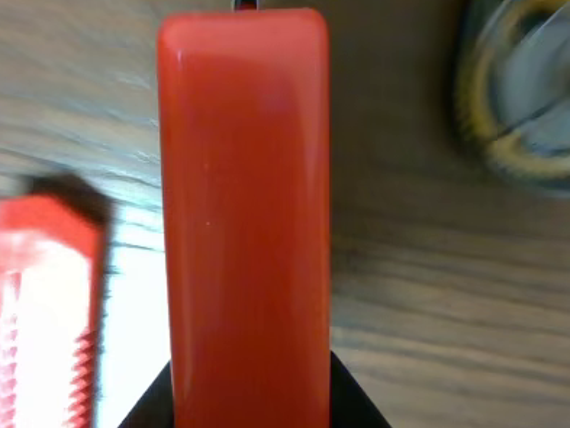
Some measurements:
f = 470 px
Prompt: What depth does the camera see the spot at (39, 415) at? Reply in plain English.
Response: Somewhere near 0.120 m.

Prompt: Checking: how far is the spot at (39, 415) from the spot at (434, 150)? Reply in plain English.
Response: About 0.120 m, straight-line.

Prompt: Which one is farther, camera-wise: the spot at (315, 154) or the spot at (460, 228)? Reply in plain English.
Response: That would be the spot at (460, 228).

